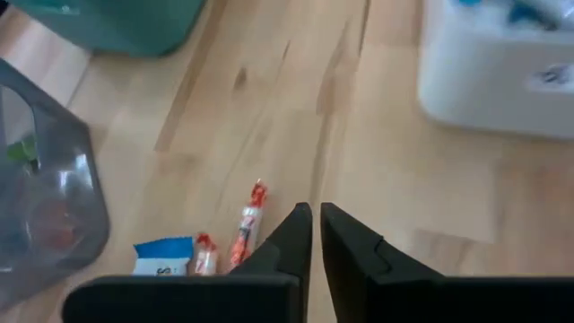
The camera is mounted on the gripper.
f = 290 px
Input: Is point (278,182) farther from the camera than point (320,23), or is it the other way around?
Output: The more distant is point (320,23).
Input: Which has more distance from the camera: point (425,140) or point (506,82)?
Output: I'd go with point (425,140).
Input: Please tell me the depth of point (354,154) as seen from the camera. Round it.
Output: The depth is 7 inches.
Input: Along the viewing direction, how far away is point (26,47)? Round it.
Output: It's roughly 11 inches from the lens.
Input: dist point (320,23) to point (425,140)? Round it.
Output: Roughly 5 inches.
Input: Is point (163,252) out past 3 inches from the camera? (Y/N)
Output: Y.
